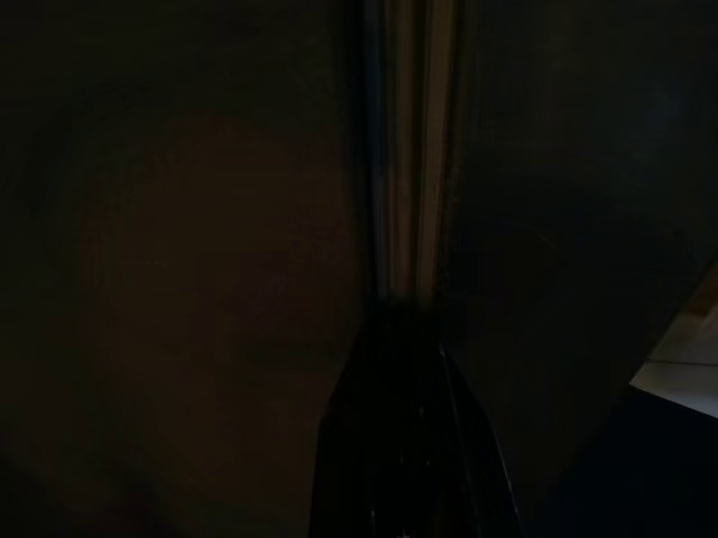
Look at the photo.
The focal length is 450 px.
**Distance from the spot at (635, 361) to the spot at (453, 254) in millimeters? Answer in JSON.**
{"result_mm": 60}

**I'd like the distance from the camera to the spot at (453, 254). Measure in millimeters. Answer in JSON.**
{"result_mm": 86}

**So how far away from us is the spot at (360, 154) in this picture in millimeters? Answer in JSON.**
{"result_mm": 74}

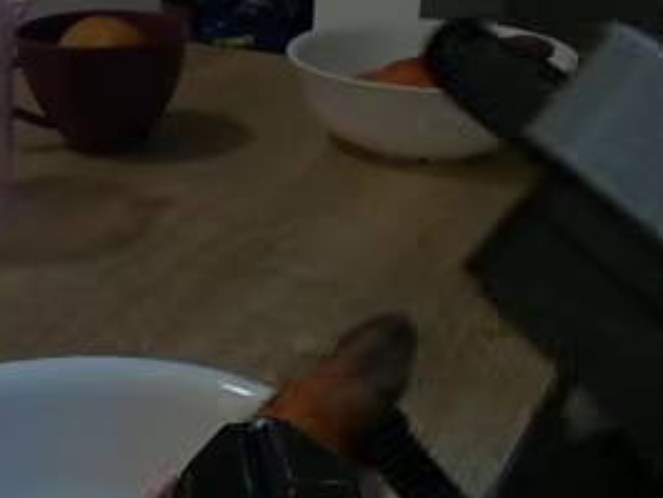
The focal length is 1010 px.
**Distance from the spot at (266, 251) to the spot at (336, 494) in millimeters? Answer in JSON.**
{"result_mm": 370}

**I'd like the distance from the camera to the spot at (118, 391). Measure in millimeters. Answer in JSON.**
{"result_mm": 249}

**So how far away from us is the spot at (411, 256) in this picture in millimeters? Answer in JSON.**
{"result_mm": 455}

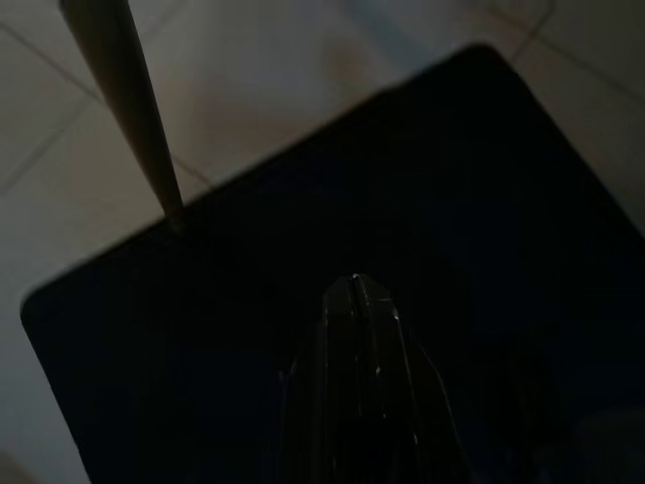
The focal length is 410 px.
**Distance from the spot at (386, 378) to the spot at (289, 390) in millimeters? Answer in JSON.**
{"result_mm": 20}

**I'd like the distance from the camera to the spot at (289, 390). Measure in millimeters. Answer in JSON.**
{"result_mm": 80}

**So how far away from us is the spot at (330, 313) in this picture in millimeters? Answer in JSON.**
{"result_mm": 86}

